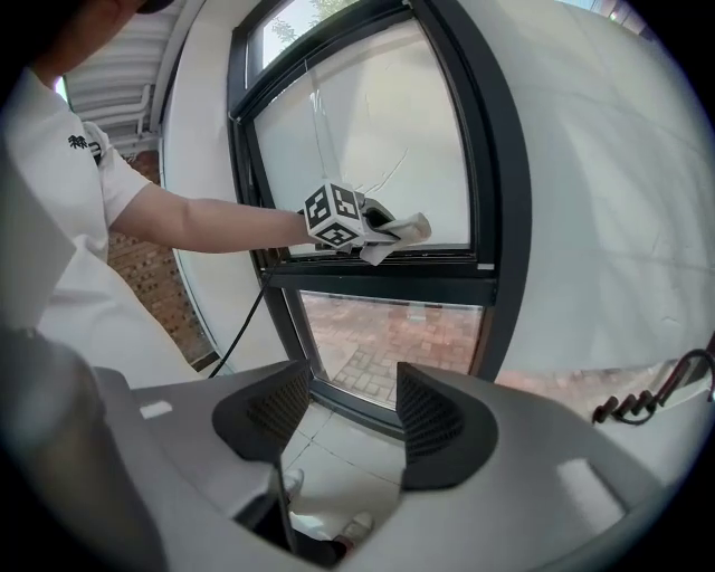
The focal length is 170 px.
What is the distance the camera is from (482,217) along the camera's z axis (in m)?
0.254

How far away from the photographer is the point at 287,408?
7.2cm

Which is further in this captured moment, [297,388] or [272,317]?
[272,317]

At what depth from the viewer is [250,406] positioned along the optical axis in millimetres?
49

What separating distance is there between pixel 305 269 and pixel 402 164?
443 millimetres

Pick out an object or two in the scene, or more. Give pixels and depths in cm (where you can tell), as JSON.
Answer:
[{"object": "bar", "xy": [380, 267]}, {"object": "cloth", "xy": [403, 235], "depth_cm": 31.9}]

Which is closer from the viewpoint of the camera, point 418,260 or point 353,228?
point 353,228

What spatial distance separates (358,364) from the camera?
1.264m

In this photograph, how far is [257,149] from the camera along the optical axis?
0.576 m

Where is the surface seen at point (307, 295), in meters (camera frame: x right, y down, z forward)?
(-0.263, 0.083, 0.930)

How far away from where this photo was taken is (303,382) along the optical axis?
0.293 feet

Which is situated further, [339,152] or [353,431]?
[353,431]

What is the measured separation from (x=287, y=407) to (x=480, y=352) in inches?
18.71

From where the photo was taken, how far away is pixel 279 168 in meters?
0.593

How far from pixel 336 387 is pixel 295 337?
1.281 feet

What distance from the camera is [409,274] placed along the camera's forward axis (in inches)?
15.59

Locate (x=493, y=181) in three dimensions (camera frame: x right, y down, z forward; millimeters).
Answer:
(243, -174, 221)

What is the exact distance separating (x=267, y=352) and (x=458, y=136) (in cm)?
113.2
